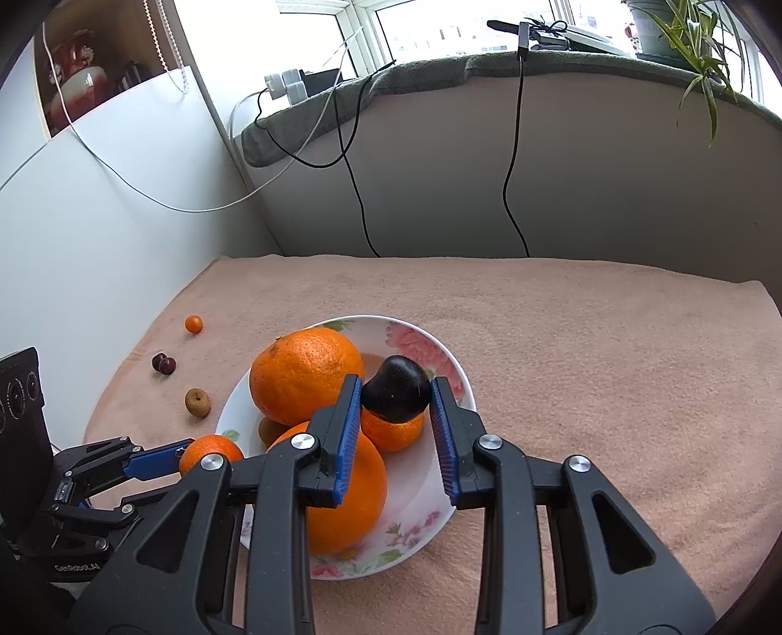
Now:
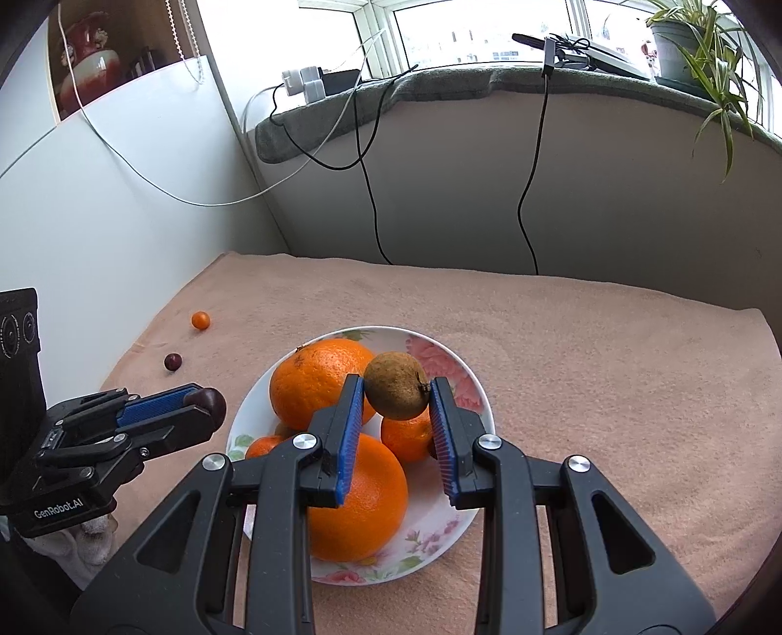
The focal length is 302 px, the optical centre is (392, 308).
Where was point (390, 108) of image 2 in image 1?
[369, 103]
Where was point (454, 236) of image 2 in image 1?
[442, 226]
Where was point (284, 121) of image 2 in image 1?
[268, 125]
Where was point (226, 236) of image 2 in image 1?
[218, 241]
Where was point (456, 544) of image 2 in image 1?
[440, 536]
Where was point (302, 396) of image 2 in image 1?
[277, 384]
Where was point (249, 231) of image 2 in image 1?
[240, 235]
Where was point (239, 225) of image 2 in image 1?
[230, 230]
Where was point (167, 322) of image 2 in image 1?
[163, 328]
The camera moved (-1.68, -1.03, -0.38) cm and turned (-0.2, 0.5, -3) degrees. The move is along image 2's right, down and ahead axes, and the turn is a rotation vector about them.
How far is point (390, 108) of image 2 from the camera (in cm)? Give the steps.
Same point in image 1: (369, 103)
Lens distortion: too large to triangulate
Depth by eye ≈ 32.9 cm
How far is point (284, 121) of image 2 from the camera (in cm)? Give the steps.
Same point in image 1: (268, 125)
Lens distortion: too large to triangulate
Depth by eye ≈ 40.6 cm
